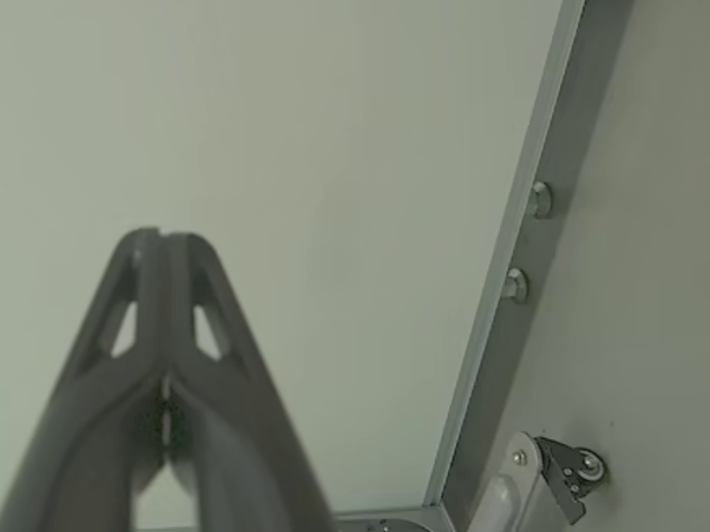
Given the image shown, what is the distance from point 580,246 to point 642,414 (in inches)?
6.37

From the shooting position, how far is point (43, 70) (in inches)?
23.31

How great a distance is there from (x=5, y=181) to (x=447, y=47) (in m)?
0.388

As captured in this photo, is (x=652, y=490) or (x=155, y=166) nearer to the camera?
(x=155, y=166)

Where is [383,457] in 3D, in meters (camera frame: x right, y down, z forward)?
(0.027, 0.213, 0.950)

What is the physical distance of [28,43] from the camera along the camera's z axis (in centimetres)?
57.6

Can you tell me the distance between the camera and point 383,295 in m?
0.822

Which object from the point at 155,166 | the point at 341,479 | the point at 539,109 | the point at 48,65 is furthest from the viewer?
the point at 341,479

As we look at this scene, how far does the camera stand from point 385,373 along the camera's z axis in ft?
2.887

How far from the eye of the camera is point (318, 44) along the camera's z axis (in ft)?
2.153

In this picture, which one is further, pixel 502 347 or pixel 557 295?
pixel 502 347

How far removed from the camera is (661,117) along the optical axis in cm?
73.0

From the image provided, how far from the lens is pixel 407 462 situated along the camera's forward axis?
0.967m

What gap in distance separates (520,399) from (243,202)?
408mm

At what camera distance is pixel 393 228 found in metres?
0.780

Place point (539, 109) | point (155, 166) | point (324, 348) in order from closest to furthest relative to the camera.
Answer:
1. point (155, 166)
2. point (539, 109)
3. point (324, 348)

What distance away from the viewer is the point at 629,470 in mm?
798

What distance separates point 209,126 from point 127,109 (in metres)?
0.072

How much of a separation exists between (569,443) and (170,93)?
527 mm

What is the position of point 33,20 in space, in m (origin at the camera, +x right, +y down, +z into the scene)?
(-0.243, -0.190, 0.568)

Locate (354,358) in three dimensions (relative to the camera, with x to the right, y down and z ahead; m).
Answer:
(-0.003, 0.095, 0.858)

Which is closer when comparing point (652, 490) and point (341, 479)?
point (652, 490)

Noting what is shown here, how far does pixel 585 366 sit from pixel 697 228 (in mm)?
196
